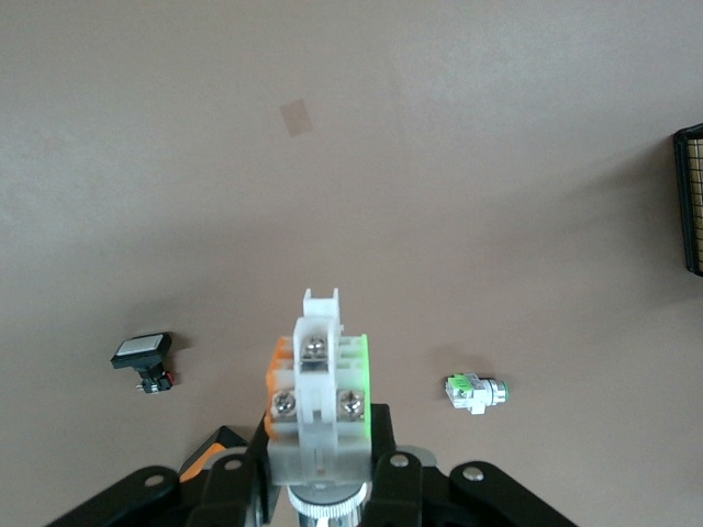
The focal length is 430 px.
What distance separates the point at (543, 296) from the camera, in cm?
47.1 centimeters.

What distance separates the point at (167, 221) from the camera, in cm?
42.0 centimeters.

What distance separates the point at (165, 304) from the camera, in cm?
44.3 centimeters.

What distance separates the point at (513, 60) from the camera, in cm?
40.3 centimeters.

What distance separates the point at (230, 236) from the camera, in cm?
42.9 centimeters.

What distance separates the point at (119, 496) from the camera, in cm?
10.2 centimeters.

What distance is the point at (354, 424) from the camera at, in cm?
12.0 centimeters.

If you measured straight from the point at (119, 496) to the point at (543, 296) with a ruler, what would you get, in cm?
45.6 centimeters.

